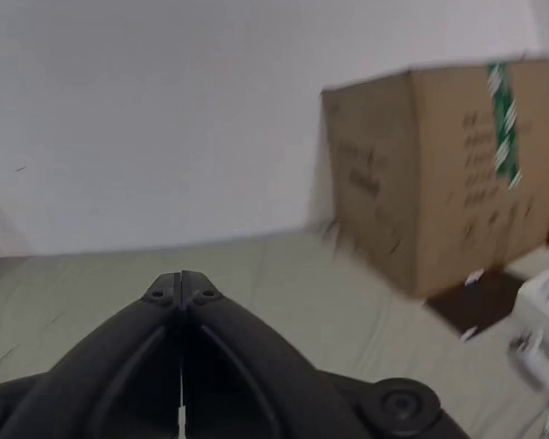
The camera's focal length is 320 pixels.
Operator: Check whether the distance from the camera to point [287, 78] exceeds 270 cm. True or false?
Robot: False.
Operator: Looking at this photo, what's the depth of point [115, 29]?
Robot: Approximately 91.3 cm.
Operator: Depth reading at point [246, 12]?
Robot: Approximately 98.6 cm.
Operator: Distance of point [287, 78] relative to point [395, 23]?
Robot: Approximately 53.2 cm.
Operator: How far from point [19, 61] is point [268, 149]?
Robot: Approximately 109.6 cm.
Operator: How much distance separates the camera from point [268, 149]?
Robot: Approximately 115.6 cm.
